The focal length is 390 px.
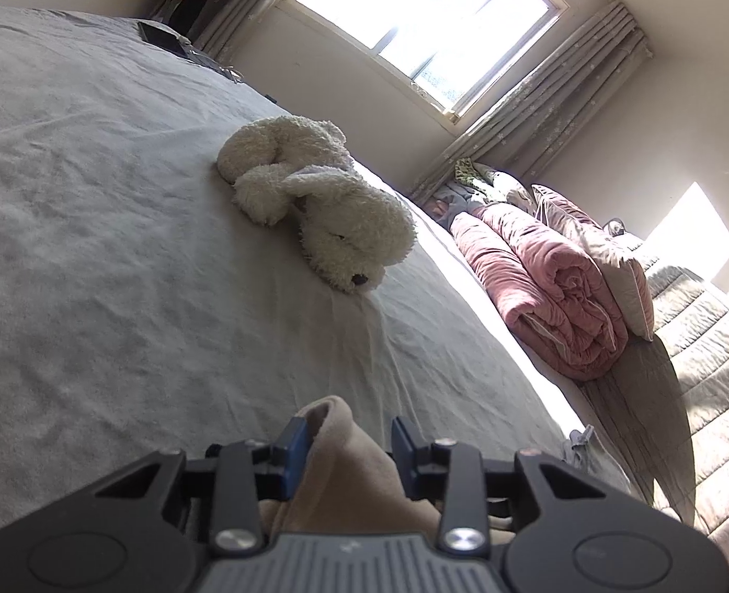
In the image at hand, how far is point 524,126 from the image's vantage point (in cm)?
219.4

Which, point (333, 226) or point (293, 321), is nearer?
point (293, 321)

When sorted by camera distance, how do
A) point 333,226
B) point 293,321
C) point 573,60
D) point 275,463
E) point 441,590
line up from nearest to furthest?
point 441,590 → point 275,463 → point 293,321 → point 333,226 → point 573,60

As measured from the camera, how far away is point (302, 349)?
28.8 cm

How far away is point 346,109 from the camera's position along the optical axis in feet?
7.300

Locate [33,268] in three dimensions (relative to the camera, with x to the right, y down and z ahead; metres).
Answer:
(-0.177, -0.020, 0.154)

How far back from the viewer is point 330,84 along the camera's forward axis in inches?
84.47

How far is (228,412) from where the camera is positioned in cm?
19.5

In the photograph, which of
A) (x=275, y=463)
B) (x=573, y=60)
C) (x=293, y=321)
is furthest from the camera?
(x=573, y=60)

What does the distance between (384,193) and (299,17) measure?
223.3 centimetres

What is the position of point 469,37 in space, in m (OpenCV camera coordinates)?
(0.718, -1.762, 2.150)

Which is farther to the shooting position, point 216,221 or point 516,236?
point 516,236

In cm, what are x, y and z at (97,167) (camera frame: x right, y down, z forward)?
(-22.4, -11.6, 26.4)

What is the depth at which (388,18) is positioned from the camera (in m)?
2.064

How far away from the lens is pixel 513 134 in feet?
7.297

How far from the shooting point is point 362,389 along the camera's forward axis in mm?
303

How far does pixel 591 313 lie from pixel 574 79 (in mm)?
1915

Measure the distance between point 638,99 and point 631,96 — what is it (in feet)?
0.296

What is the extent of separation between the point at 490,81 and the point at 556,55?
50.2cm

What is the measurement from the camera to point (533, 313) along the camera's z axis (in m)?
0.987

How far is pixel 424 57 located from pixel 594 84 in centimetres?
117.0

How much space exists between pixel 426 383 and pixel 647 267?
1.428 meters

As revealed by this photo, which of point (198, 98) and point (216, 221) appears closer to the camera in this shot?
point (216, 221)
